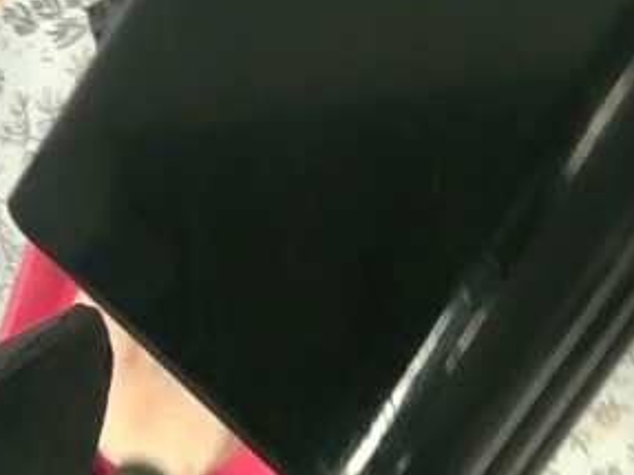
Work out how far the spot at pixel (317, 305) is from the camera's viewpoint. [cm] I'd say 27.9 centimetres.
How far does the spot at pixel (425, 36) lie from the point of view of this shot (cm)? Close to 27.3 centimetres.
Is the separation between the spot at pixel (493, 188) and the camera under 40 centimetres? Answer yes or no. yes
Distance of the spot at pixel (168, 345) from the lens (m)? Roughly 0.301 metres.
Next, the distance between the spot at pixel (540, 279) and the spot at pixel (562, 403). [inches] Estimated: 3.3 inches.
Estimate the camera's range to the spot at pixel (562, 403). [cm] The spot at pixel (562, 403) sits about 32.9 centimetres away.
